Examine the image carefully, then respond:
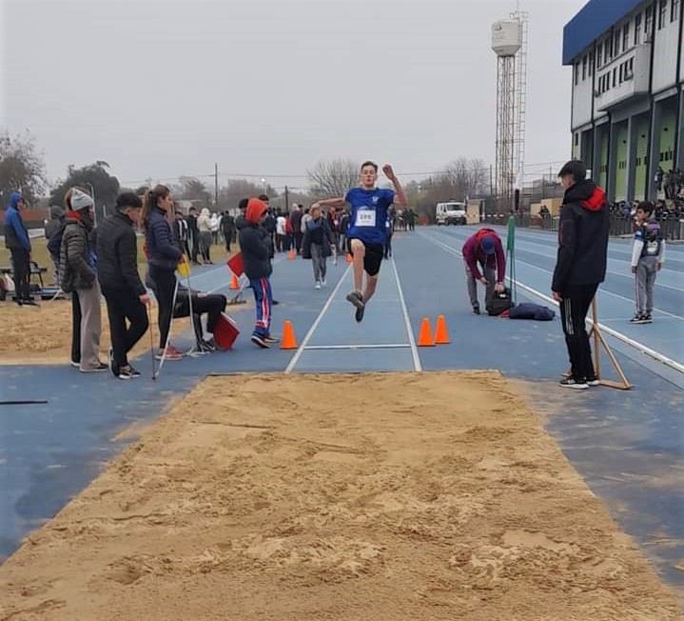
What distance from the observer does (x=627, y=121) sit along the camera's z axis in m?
48.9

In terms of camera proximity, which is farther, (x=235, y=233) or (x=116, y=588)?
(x=235, y=233)

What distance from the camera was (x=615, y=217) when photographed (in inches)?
1479

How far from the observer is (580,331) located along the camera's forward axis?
672cm

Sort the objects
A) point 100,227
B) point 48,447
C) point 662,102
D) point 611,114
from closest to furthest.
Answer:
point 48,447
point 100,227
point 662,102
point 611,114

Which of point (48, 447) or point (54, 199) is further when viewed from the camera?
point (54, 199)

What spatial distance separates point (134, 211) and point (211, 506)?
14.5 feet

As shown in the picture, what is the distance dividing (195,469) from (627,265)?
18.4 metres

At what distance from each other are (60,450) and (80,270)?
119 inches

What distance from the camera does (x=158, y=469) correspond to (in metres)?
4.78

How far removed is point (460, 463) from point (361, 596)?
1.83m

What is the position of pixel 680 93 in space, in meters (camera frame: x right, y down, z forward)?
(18.97, -12.12, 37.91)

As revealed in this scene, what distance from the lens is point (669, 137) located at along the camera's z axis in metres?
42.0

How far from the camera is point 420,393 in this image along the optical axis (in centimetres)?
666

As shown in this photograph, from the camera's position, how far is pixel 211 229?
25.7m

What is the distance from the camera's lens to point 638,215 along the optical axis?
9.91 meters

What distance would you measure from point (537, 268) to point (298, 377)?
1501 cm

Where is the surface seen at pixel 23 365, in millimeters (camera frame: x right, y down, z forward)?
(-3984, 684, 8461)

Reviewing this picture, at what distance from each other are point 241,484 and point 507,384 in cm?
347

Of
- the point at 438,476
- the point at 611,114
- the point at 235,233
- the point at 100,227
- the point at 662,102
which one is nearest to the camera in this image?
the point at 438,476

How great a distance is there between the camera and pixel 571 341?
673cm

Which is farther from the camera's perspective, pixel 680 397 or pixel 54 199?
pixel 54 199

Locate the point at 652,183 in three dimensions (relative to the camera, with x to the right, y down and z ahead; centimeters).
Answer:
(1949, -798, 4253)
